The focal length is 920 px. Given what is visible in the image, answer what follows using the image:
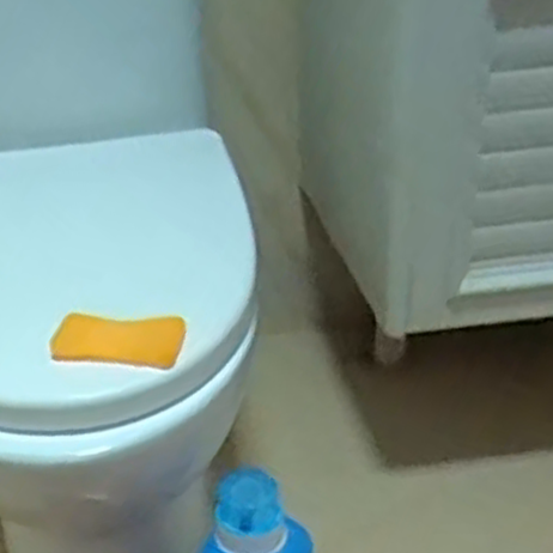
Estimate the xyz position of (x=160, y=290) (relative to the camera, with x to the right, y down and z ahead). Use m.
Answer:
(-0.128, 0.015, 1.009)

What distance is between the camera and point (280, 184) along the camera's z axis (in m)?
1.346

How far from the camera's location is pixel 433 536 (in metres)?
1.200

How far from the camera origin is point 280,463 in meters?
1.183

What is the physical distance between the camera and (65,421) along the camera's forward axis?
0.671 metres

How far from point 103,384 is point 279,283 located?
2.532 ft

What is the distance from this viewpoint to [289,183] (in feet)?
4.395

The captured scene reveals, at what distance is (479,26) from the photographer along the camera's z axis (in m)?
0.876

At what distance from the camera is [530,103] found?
3.013 ft

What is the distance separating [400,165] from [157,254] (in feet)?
0.891

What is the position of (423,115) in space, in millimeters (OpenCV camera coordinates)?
(137, -151, 918)

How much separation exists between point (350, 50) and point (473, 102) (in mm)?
214

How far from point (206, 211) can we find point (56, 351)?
12.40 inches

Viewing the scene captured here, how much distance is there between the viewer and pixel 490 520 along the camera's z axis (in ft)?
3.982

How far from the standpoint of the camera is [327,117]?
121.6 cm

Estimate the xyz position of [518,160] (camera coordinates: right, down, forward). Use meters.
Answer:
(0.233, -0.110, 0.947)

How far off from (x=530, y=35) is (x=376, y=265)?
0.899 ft

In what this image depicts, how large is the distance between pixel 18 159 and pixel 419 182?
1.384 ft
